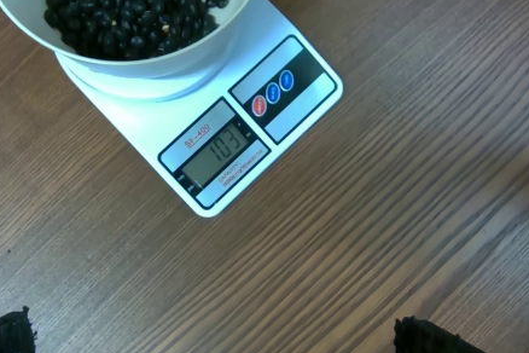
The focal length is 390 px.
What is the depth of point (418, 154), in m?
0.316
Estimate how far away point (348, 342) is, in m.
0.305
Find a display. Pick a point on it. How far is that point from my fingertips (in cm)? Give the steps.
Where the fingertips would meet: at (221, 336), depth ≈ 9.5 cm
Display: at (225, 146), depth ≈ 29.4 cm
Forward = object depth − fingertip depth = 29.4 − 9.5 = 19.9 cm
Right of the fingertips ≈ 0.1 cm
Down from the fingertips ≈ -7.1 cm
Total distance = √(forward² + right² + down²) = √(19.9² + 0.1² + (-7.1)²) = 21.1 cm
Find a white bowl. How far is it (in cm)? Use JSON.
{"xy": [187, 57], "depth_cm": 22.7}
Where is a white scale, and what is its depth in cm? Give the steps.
Location: (236, 110)
Opposite edges: (130, 142), (275, 7)
Apparent size = √((275 − 130)² + (142 − 7)²) = 198 px
Real size ≈ 15.0 cm
Depth = focal length × real size ÷ apparent size = 390 × 15.0 ÷ 198 = 29.5 cm
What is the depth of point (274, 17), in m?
0.298
